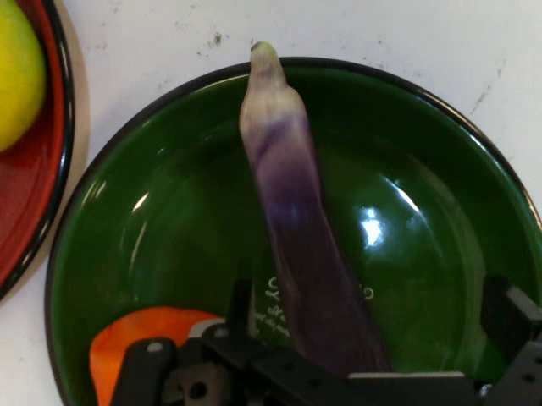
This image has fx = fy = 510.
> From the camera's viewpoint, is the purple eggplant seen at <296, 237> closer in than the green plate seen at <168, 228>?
yes
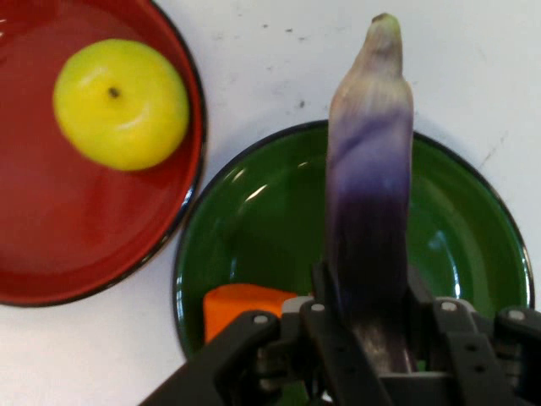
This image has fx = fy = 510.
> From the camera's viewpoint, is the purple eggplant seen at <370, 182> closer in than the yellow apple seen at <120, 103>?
yes
